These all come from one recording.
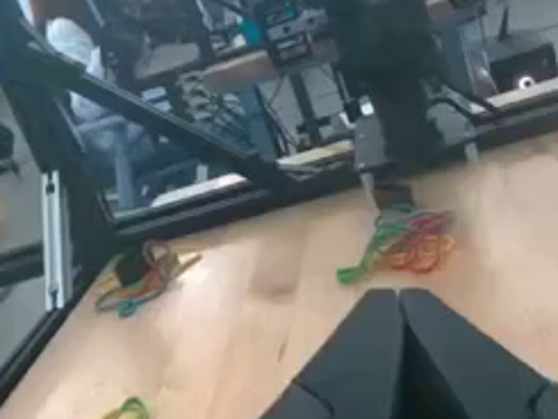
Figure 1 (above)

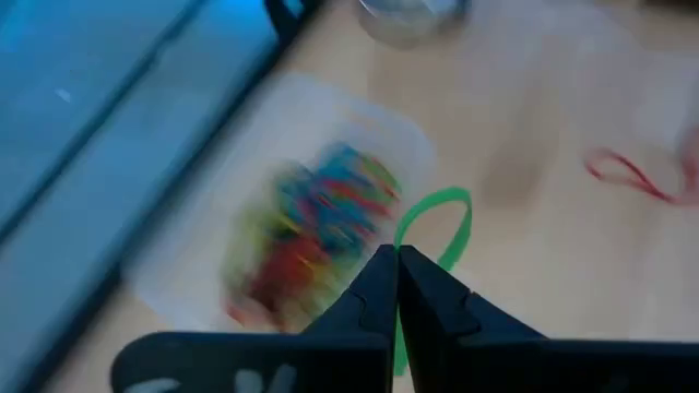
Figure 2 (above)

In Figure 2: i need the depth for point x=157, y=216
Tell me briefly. The distance from the camera to point x=157, y=216 is 0.332 meters.
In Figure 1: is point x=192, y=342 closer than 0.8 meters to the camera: Yes.
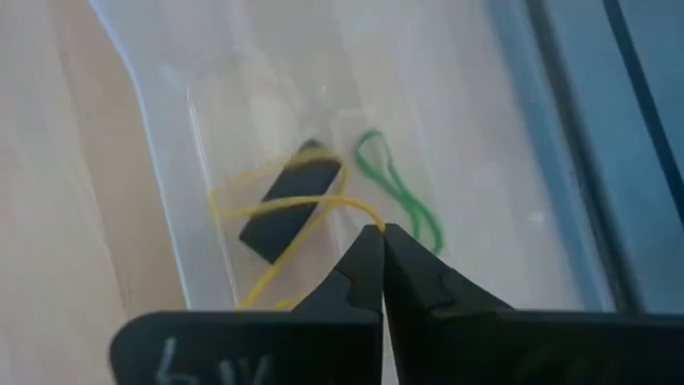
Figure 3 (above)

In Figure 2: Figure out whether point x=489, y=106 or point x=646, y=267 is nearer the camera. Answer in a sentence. Of point x=646, y=267 and point x=489, y=106, the shallower in depth is point x=646, y=267.
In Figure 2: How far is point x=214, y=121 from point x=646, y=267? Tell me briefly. Going straight from point x=214, y=121 to point x=646, y=267 covers 0.403 meters.
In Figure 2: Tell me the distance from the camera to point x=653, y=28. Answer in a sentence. Seen from the camera, point x=653, y=28 lies at a depth of 0.348 meters.
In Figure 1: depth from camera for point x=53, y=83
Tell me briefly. The distance from the camera to point x=53, y=83 is 0.775 meters.
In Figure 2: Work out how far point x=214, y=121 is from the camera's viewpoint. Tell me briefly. Point x=214, y=121 appears at a camera distance of 0.366 meters.
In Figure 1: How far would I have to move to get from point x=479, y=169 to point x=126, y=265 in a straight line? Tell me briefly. Point x=479, y=169 and point x=126, y=265 sit about 0.361 meters from each other.
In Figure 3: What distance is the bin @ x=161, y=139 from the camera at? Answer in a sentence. By my estimate, the bin @ x=161, y=139 is 0.171 meters from the camera.
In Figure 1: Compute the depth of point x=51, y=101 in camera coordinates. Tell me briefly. The image puts point x=51, y=101 at a depth of 0.784 meters.
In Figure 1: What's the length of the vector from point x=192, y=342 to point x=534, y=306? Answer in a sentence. The real-world distance between point x=192, y=342 and point x=534, y=306 is approximately 0.254 meters.
